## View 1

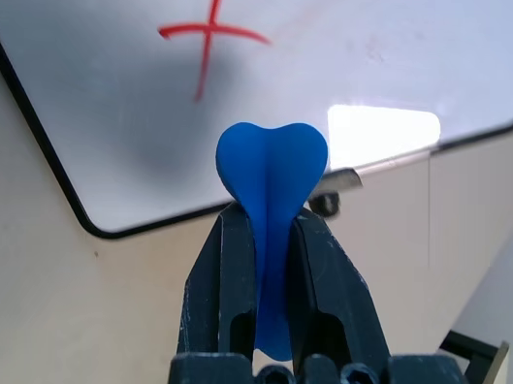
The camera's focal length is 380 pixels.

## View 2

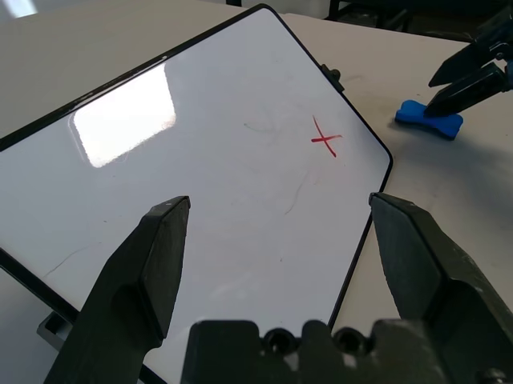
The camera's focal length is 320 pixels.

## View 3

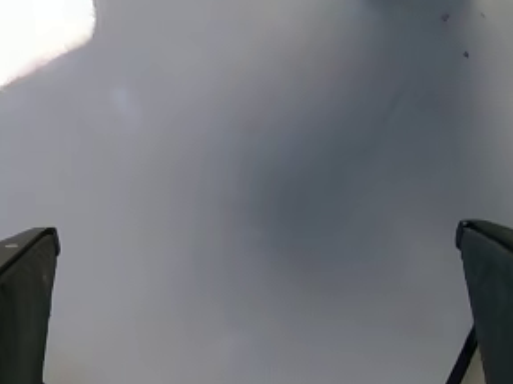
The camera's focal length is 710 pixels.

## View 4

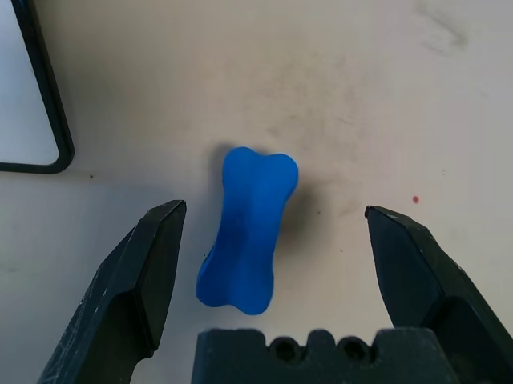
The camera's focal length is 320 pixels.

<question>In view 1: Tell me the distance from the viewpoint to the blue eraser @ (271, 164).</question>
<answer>~10.9 cm.</answer>
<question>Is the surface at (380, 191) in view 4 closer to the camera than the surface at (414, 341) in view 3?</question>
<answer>Yes.</answer>
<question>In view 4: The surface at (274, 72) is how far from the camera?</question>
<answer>~14.5 cm.</answer>
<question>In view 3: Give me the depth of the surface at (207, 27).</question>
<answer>~21.9 cm.</answer>
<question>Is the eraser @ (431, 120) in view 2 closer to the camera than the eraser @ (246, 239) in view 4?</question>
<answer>No.</answer>
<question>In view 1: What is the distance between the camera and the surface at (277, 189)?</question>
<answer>~10.9 cm.</answer>
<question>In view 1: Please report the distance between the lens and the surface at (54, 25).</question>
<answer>~13.5 cm.</answer>
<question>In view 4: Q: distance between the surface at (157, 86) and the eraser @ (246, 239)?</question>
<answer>~8.0 cm.</answer>
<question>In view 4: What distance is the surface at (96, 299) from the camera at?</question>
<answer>~6.7 cm.</answer>
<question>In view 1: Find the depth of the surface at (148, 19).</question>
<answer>~14.1 cm.</answer>
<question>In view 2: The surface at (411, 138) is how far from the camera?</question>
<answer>~36.5 cm.</answer>
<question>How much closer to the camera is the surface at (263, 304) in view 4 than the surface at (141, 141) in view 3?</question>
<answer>6.9 cm.</answer>
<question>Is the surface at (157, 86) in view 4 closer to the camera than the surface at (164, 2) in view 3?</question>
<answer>Yes.</answer>
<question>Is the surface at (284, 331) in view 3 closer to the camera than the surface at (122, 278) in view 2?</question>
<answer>No.</answer>
